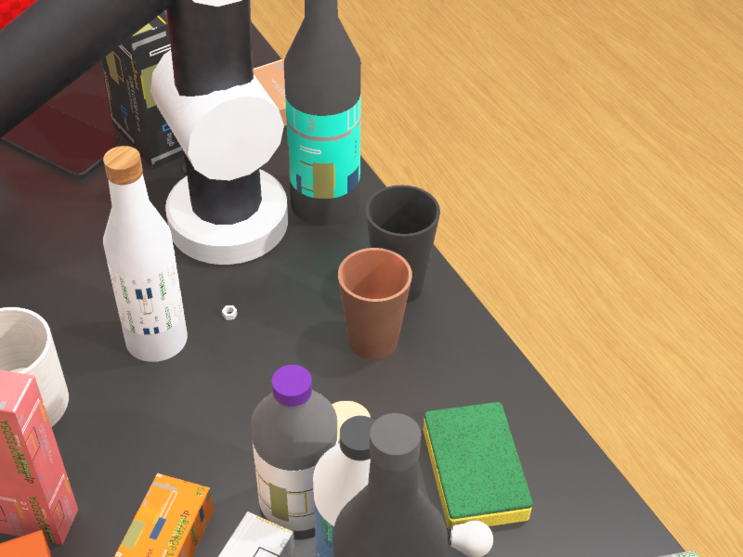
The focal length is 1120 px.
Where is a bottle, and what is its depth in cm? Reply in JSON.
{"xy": [291, 448], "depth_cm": 86.0}
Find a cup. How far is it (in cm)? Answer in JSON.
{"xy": [374, 316], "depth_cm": 102.9}
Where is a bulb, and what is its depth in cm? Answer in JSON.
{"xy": [471, 538], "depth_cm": 92.2}
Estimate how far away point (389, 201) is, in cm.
110.8
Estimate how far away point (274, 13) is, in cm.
312.6
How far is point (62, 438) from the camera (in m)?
1.018
